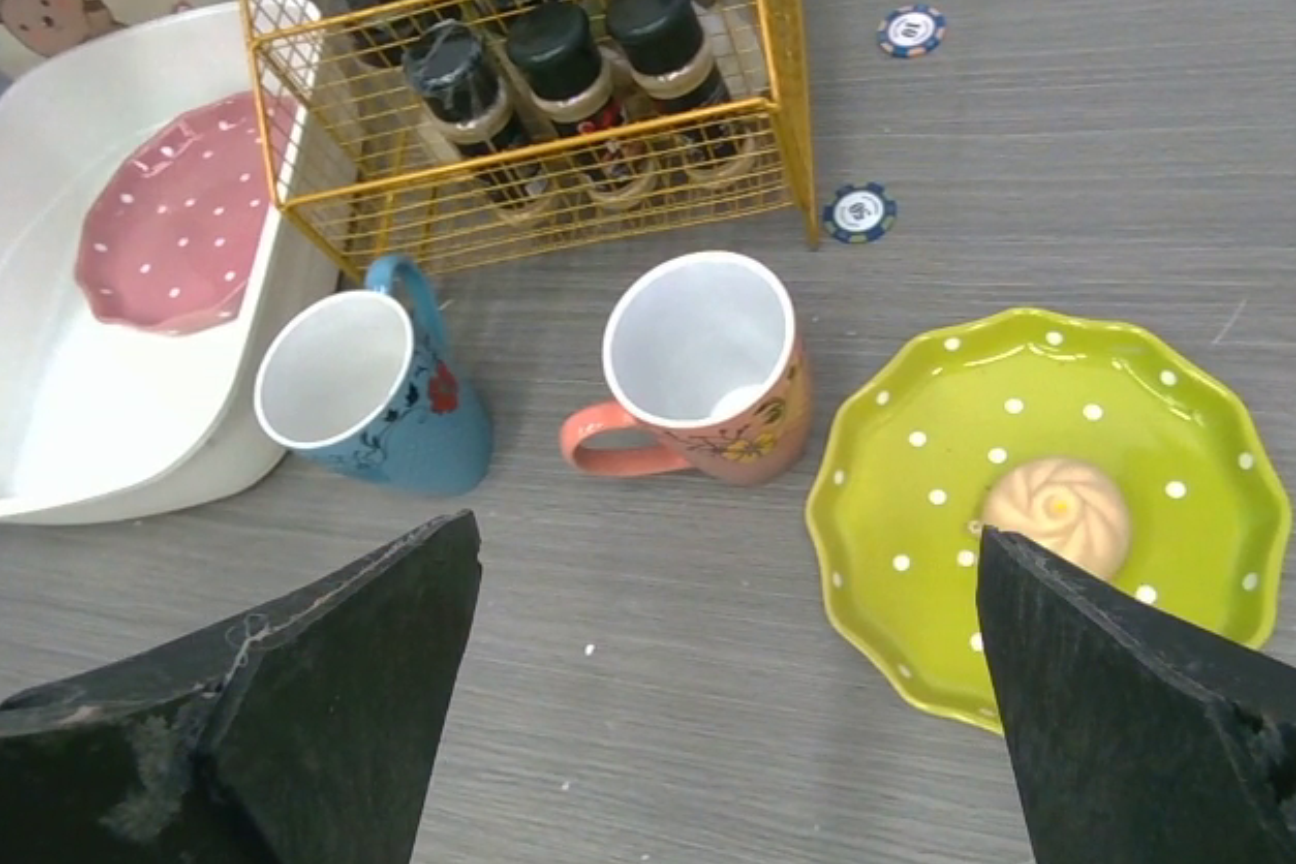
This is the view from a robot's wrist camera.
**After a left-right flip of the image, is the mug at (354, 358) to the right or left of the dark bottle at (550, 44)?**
Right.

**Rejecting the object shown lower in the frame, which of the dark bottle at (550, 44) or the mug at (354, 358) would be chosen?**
The dark bottle.

